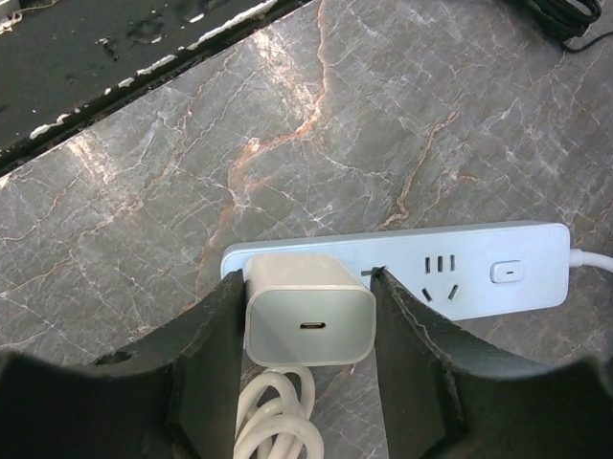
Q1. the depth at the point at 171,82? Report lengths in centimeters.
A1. 18.4 centimeters

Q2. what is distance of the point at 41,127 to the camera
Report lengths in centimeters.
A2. 17.6 centimeters

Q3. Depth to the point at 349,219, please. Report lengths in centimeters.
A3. 20.9 centimeters

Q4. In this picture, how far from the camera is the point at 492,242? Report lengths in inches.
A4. 7.7 inches

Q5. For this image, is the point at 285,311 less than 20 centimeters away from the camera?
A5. yes

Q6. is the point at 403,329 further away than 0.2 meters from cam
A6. no

